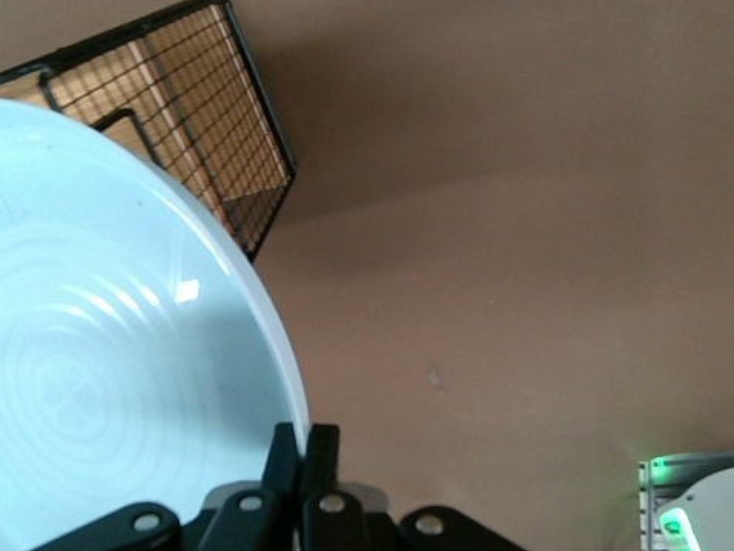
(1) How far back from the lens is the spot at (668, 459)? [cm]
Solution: The spot at (668, 459) sits about 65.8 centimetres away.
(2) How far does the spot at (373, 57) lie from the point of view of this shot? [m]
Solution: Close to 0.450 metres.
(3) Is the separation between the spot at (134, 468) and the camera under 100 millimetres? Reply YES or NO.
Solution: NO.
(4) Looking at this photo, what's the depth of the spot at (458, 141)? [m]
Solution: Its depth is about 0.482 metres.
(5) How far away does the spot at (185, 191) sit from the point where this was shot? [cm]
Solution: Approximately 14.6 centimetres.
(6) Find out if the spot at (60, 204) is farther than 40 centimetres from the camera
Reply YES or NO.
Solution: NO.
